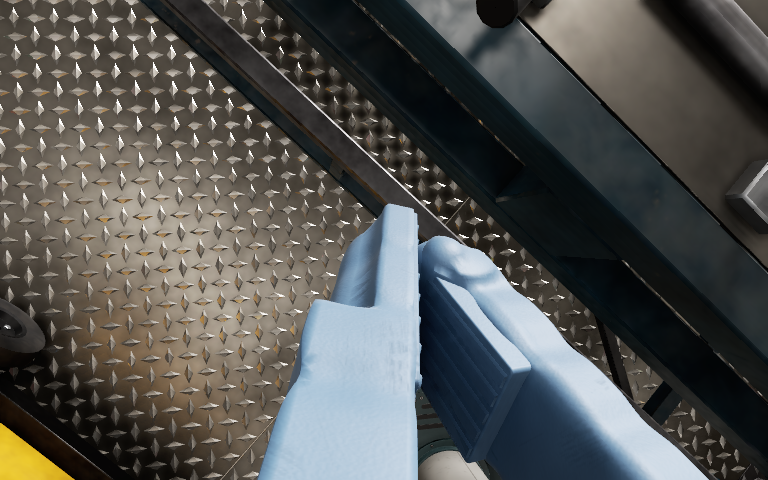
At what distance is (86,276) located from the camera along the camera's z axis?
1.174 m

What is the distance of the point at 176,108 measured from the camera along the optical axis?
47.22 inches

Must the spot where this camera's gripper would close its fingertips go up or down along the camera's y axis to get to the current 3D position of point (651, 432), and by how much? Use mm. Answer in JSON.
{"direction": "down", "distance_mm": 28}

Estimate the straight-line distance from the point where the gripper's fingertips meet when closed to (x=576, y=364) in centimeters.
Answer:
6.3

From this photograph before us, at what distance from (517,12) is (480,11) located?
0.017 meters

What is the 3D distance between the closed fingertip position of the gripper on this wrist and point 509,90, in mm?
220

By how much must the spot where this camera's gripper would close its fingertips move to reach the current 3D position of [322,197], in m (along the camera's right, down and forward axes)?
(-0.159, -0.110, 1.101)

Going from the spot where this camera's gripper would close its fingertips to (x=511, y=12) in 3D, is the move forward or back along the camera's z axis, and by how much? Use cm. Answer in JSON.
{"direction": "forward", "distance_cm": 7.4}

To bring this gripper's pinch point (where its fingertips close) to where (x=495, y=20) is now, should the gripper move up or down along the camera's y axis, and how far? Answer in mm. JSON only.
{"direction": "up", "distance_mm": 105}

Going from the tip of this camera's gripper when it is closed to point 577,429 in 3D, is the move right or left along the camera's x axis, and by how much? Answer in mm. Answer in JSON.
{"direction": "right", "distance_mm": 27}

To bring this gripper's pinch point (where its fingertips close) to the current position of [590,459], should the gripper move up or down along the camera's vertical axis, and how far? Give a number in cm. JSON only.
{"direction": "down", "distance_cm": 3.2}

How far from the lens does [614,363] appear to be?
112.3 cm

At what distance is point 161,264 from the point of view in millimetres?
1199

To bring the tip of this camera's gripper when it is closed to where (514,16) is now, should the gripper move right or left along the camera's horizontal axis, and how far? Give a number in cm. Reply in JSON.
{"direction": "right", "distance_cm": 5.2}

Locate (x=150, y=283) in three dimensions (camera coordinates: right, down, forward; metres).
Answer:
(-0.552, 0.103, 1.196)

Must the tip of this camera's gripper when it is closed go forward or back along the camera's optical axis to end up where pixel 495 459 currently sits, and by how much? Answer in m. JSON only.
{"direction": "back", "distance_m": 0.044}

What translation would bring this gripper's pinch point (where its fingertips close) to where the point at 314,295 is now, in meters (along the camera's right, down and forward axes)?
(-0.178, 0.132, 1.099)

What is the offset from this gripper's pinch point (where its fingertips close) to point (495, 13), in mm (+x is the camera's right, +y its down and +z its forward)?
(44, -108, 78)
